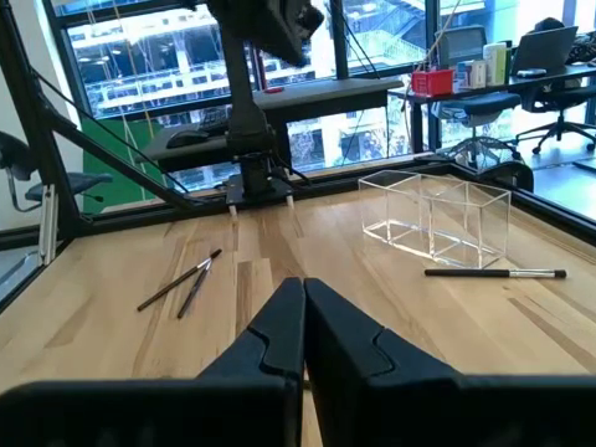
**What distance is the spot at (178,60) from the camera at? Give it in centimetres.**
~314.0 cm

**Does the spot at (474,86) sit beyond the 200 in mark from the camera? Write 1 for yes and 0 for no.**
0

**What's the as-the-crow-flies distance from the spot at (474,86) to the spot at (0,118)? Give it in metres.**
~3.113 m

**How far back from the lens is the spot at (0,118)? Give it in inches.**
~106.2 in

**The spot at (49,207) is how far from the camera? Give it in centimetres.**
~67.1 cm

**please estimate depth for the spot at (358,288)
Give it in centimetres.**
~45.2 cm

